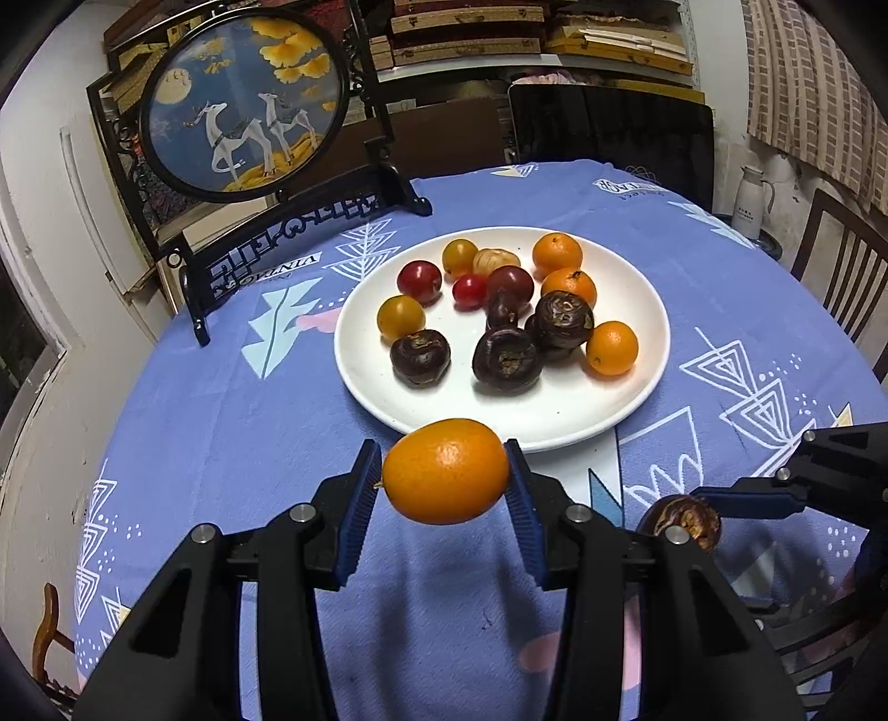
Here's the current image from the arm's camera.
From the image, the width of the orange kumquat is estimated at 38 millimetres.
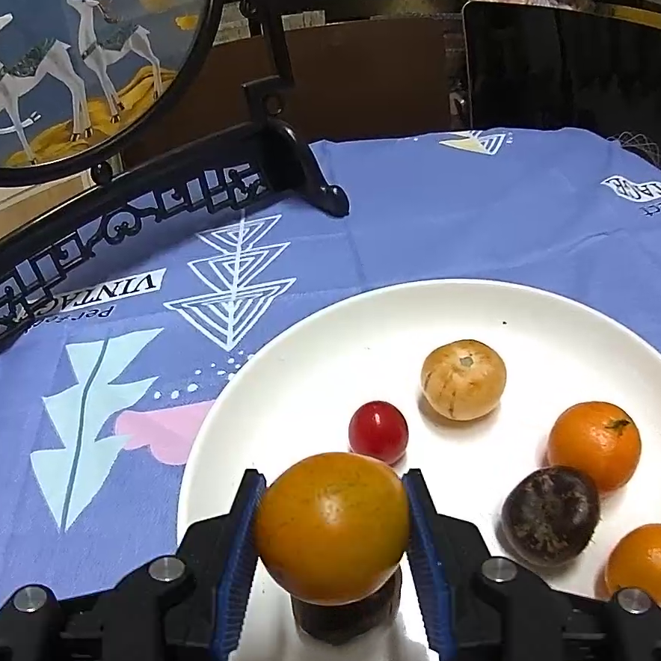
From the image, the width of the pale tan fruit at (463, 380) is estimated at 42 millimetres.
